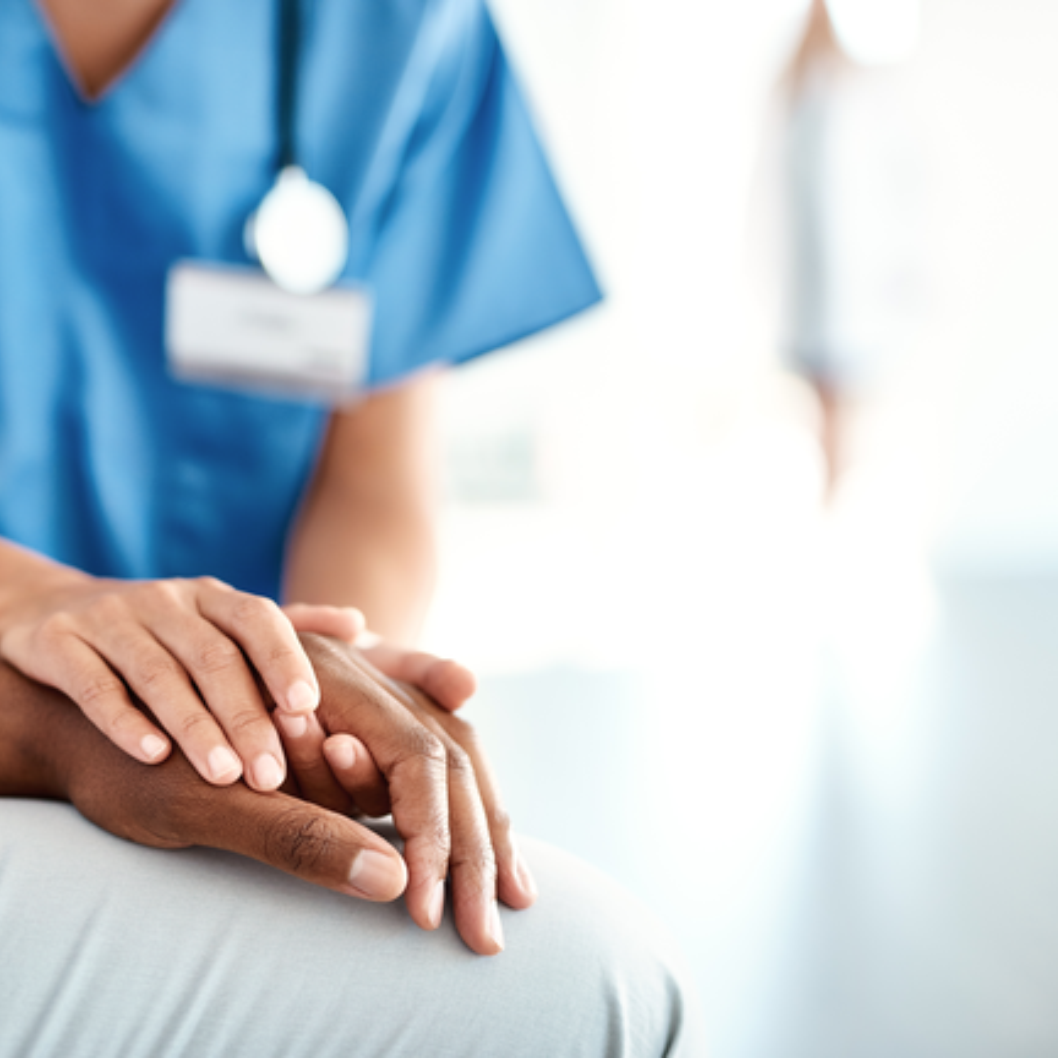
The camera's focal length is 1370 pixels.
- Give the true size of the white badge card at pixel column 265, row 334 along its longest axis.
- 8.8 centimetres
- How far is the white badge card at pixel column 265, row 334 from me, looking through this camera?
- 58.1 centimetres
